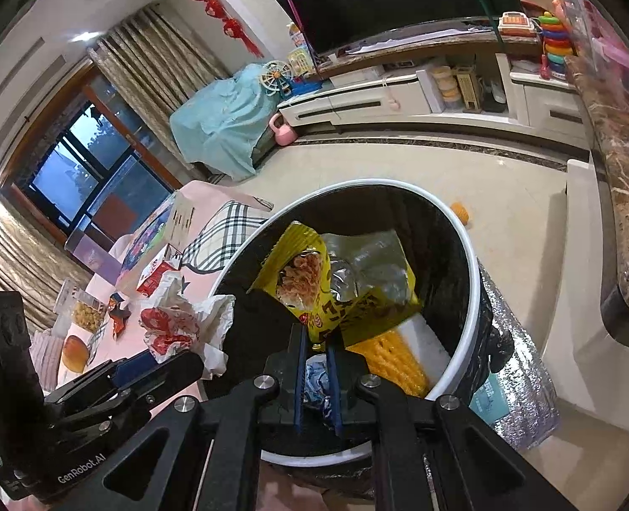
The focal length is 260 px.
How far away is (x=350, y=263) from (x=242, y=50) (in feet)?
8.233

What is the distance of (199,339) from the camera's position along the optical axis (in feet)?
0.436

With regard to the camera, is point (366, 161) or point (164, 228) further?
point (366, 161)

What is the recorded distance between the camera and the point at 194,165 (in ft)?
7.483

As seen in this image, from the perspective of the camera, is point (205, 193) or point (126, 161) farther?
point (126, 161)

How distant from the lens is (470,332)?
87 mm

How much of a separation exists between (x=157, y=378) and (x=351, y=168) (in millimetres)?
1229

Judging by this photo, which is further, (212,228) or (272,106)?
(272,106)

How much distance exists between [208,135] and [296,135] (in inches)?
26.65

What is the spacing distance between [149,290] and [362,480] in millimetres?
378

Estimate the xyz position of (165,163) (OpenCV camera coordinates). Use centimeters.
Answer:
(-157.3, -99.4, 231.3)

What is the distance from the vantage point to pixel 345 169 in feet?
4.010

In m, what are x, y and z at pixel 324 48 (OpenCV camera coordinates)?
(0.060, -1.147, 1.100)

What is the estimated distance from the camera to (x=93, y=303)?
1.548 ft

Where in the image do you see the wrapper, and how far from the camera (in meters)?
(184, 321), 0.127 meters

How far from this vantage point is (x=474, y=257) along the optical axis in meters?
0.106

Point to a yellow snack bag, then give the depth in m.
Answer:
(340, 287), 0.091 m

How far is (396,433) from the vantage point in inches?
1.99

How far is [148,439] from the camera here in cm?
4.4
